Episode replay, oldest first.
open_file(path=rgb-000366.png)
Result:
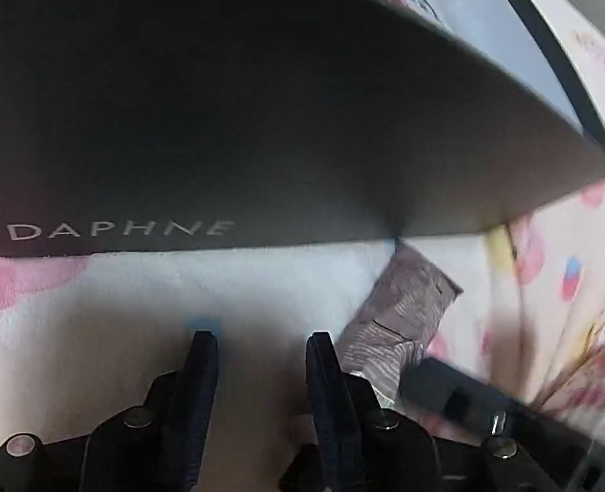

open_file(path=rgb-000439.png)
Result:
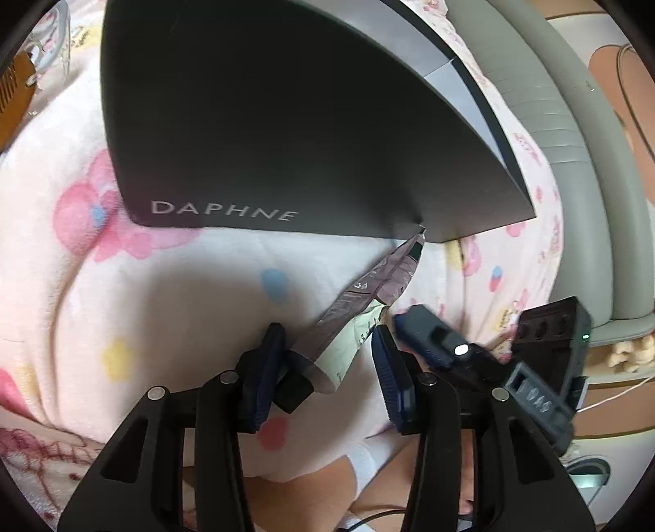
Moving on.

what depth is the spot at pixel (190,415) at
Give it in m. Looking through the camera, the spot at pixel (190,415) is about 0.066 m away.
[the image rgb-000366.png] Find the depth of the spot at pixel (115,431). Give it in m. The camera is separated from the spot at pixel (115,431) by 0.070 m.
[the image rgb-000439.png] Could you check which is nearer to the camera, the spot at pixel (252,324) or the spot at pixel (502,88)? Of the spot at pixel (252,324) and the spot at pixel (502,88), the shallower in depth is the spot at pixel (252,324).
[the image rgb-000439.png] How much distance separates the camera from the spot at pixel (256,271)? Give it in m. Along the camera's viewing axis, the spot at pixel (256,271) is 0.134 m out.
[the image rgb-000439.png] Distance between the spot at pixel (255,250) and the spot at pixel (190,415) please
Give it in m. Straight-line distance, the spot at pixel (255,250) to the spot at pixel (190,415): 0.091 m.
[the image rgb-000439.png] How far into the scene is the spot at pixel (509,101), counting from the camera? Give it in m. Looking through the camera, the spot at pixel (509,101) is about 0.549 m away.
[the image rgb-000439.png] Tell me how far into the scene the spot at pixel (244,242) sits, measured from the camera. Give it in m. The z-distance from the camera to the spot at pixel (244,242) is 0.131 m.
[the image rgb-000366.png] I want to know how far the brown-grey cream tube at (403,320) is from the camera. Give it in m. The brown-grey cream tube at (403,320) sits 0.170 m from the camera.
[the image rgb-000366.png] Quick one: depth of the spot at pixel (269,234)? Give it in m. The range from the camera to the spot at pixel (269,234) is 0.146 m.
